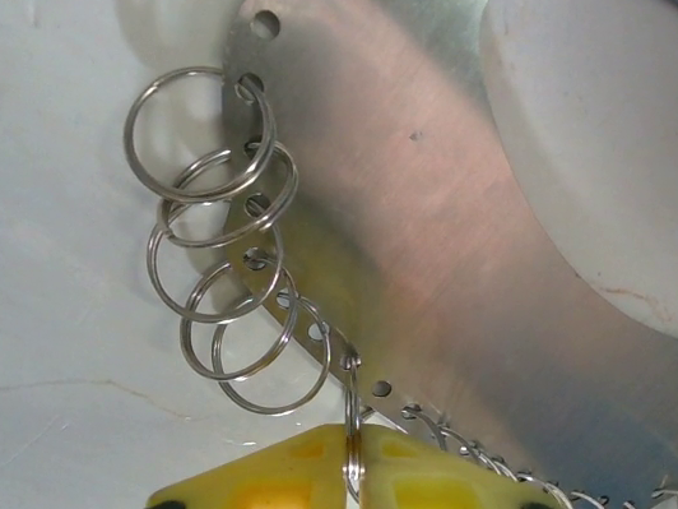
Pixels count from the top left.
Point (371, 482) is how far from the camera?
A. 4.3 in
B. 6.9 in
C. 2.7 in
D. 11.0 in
C.
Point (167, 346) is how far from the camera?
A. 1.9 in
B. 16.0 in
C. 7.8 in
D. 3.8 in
D.
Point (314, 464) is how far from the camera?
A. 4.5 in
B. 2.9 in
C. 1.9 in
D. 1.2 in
B.
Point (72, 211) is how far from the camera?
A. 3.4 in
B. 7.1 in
A.
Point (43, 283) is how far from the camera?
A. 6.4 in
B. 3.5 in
B.
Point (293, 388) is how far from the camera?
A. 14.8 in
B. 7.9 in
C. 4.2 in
C.
